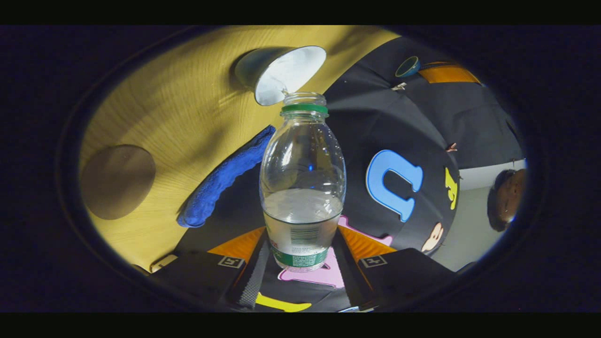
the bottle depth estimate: 0.090 metres
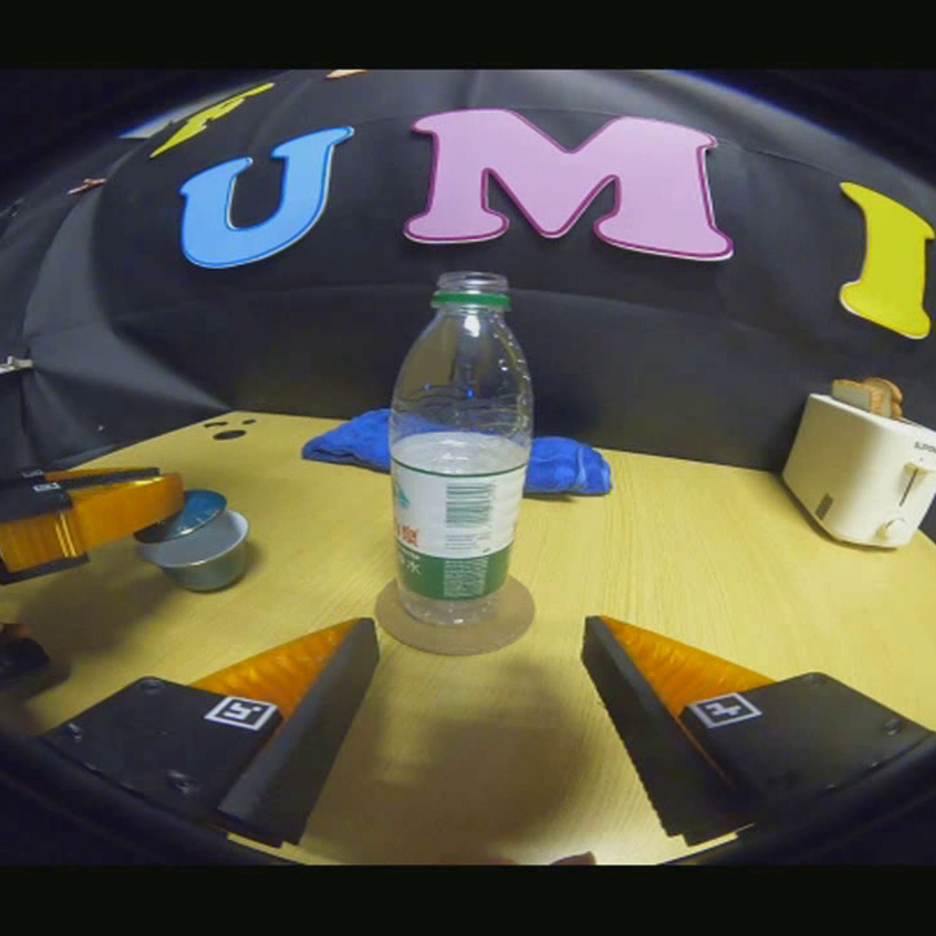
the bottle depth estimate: 0.155 metres
